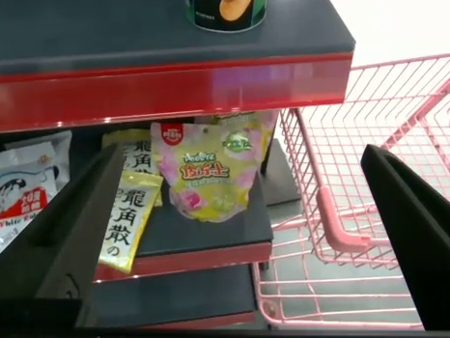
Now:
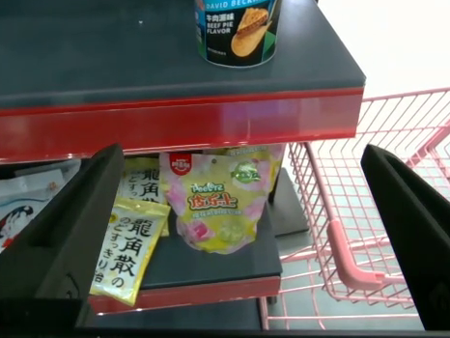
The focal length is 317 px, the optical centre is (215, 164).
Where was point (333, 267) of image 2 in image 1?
[322, 233]
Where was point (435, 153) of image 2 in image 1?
[424, 121]
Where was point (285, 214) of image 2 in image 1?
[277, 185]
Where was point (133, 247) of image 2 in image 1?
[128, 217]
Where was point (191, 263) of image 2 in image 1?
[185, 231]
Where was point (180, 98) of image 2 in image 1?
[169, 65]
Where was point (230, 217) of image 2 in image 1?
[222, 186]
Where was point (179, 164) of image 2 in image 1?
[170, 134]
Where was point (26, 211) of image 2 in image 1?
[19, 183]
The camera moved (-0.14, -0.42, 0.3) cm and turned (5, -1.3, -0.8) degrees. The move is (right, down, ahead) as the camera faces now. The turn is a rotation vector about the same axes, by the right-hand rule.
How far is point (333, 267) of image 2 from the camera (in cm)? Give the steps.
Same point in image 1: (322, 233)
Lens distortion: small
With the camera's turn undone = (322, 233) rotated by (-5, 1.3, 0.8) degrees = (332, 265)
Parallax in y = 265 - 267 = -2 px, too small to triangulate
Depth by eye: about 42.8 cm
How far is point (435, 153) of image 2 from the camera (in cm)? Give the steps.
Same point in image 1: (424, 121)
Lens distortion: small
With the camera's turn undone = (424, 121) rotated by (-5, 1.3, 0.8) degrees = (433, 151)
Parallax in x = 433 - 435 = -2 px, too small to triangulate
Depth by eye: about 72.0 cm
